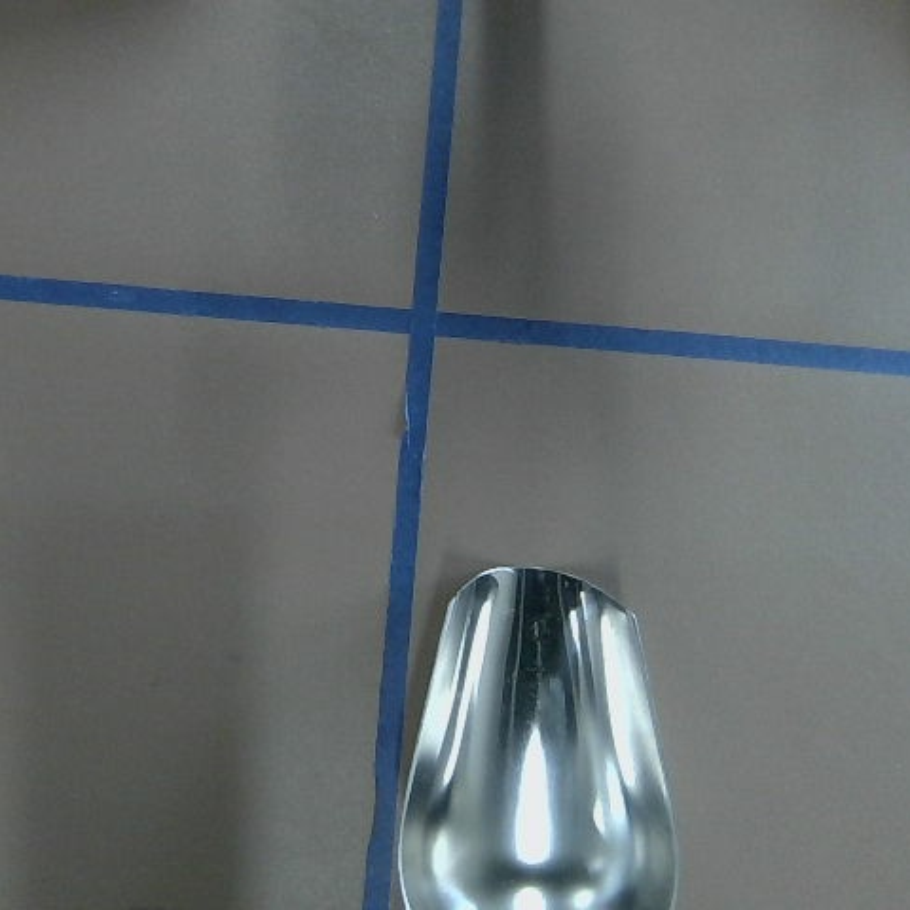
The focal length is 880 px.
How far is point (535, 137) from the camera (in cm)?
35.3
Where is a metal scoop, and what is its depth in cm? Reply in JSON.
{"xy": [539, 806], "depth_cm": 31.9}
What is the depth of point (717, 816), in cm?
34.2
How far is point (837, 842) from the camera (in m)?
0.343
